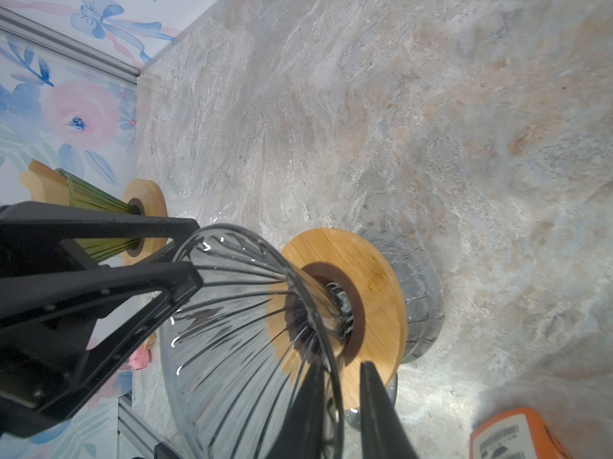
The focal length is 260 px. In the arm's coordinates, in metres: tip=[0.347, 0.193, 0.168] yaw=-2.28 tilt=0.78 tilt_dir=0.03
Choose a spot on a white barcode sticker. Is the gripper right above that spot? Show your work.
White barcode sticker: at (504, 442)
Going straight down, the gripper lands at: (389, 338)
Gap right in the picture ≈ 0.046 m
Gap up in the picture ≈ -0.072 m
Picture right, in the arm's axes = (cos(yaw), sin(yaw)) = (cos(-2.28), sin(-2.28)) = (-0.651, -0.759)
Picture up, in the arm's axes = (-sin(yaw), cos(yaw)) = (0.759, -0.651)
Move = gap right · picture right + gap up · picture up = 0.046 · (-0.651, -0.759) + (-0.072) · (0.759, -0.651) = (-0.085, 0.012) m
Goal = tip + move = (0.347, 0.193) + (-0.085, 0.012) = (0.262, 0.205) m
Length of the move = √((-0.085)² + 0.012²) = 0.086 m
Lined up (within 0.02 m)? 0.086 ≥ 0.02, so no
